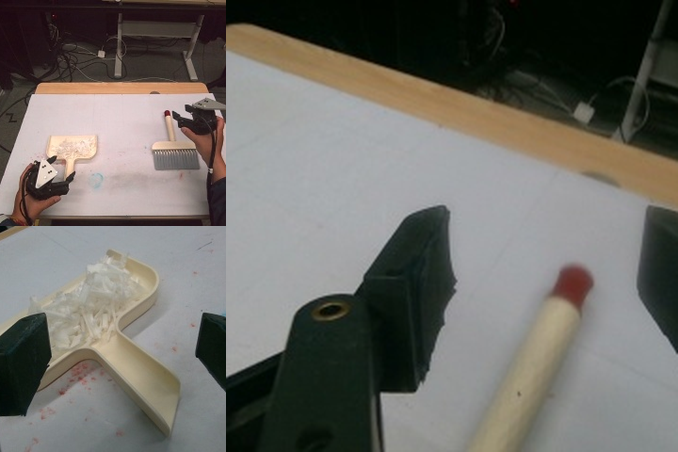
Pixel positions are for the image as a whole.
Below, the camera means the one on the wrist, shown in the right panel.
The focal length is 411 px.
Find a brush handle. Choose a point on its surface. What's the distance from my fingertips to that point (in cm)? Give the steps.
Where the fingertips would meet: pixel (545, 249), depth ~ 11.2 cm
Brush handle: pixel (535, 362), depth ~ 20.0 cm
Ahead = object depth - fingertip depth = 20.0 - 11.2 = 8.8 cm
Right of the fingertips ~ 0.2 cm
Down from the fingertips ~ 6.1 cm
Distance = sqrt(ahead**2 + right**2 + down**2) = sqrt(8.8**2 + 0.2**2 + 6.1**2) = 10.7 cm
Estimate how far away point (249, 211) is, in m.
0.29
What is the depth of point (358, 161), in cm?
33.6
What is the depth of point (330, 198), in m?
0.30
